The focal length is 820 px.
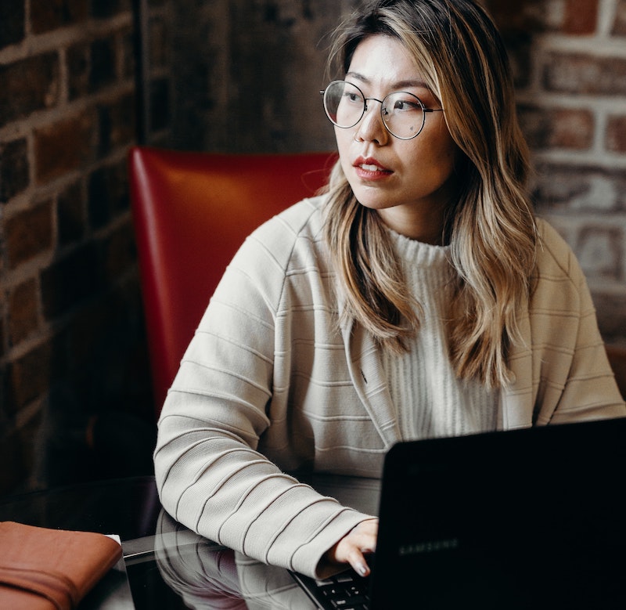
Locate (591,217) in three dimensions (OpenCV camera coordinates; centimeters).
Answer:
(62, -20, 182)

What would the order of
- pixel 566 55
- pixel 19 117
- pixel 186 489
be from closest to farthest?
1. pixel 186 489
2. pixel 19 117
3. pixel 566 55

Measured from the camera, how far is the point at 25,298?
135cm

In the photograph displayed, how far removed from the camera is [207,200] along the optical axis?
140 centimetres

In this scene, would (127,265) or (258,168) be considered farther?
(127,265)

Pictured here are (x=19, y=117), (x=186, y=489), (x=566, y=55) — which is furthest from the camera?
(x=566, y=55)

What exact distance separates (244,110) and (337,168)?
70 cm

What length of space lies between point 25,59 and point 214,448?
27.9 inches

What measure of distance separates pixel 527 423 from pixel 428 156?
426 mm

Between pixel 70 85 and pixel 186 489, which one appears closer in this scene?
pixel 186 489

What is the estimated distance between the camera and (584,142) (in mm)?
1781

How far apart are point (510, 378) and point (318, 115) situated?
2.84 ft

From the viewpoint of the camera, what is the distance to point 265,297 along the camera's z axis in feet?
3.83

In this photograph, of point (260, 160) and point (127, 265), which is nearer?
point (260, 160)

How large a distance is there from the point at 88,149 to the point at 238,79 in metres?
0.49

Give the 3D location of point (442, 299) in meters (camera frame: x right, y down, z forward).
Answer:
(0.20, -0.01, 1.25)

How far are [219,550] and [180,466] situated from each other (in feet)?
0.44

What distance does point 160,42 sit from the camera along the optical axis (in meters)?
1.82

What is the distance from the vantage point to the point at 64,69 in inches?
56.0

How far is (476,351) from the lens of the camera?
122cm

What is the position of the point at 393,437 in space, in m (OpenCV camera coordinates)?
(0.12, 0.19, 1.19)

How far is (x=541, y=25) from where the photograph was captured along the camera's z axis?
1.74 metres

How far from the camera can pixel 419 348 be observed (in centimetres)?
122
